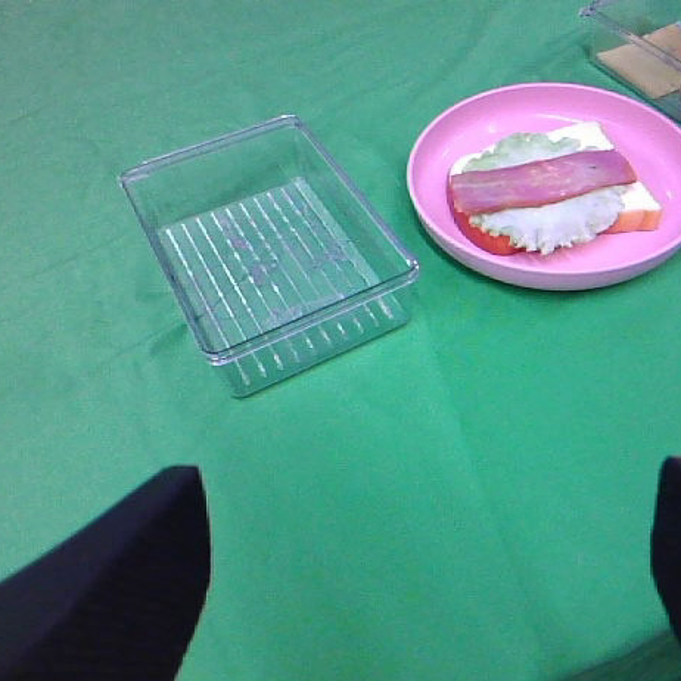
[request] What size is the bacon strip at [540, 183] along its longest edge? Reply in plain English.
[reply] I make the bacon strip at [540, 183] about 0.126 m.
